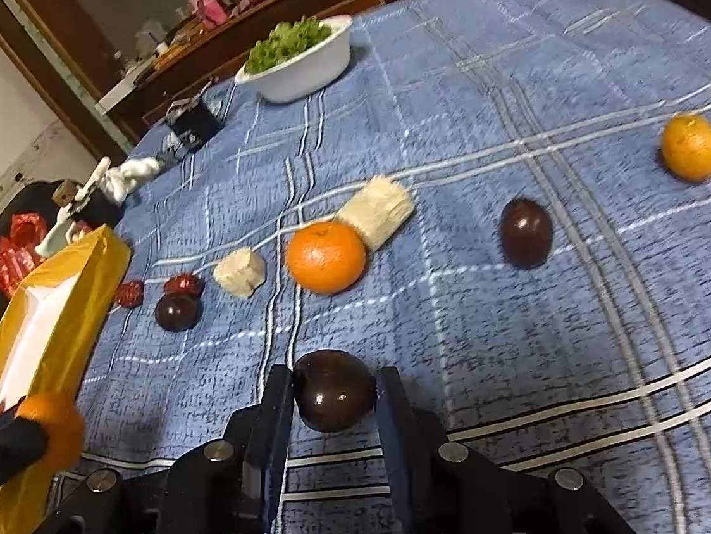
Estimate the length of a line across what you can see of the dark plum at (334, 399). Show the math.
True size ≈ 2.6 cm
Edges: (333, 350), (336, 433)
Size in the image = √((336 - 333)² + (433 - 350)²) = 83 px
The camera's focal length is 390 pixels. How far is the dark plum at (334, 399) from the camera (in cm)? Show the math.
Distance = focal length × true size / size in the image = 390 × 2.6 / 83 = 12.2 cm
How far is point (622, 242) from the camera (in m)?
0.13
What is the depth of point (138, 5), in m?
1.10
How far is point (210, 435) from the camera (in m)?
0.17
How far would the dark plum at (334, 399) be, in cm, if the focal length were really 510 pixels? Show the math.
Distance = focal length × true size / size in the image = 510 × 2.6 / 83 = 16.0 cm
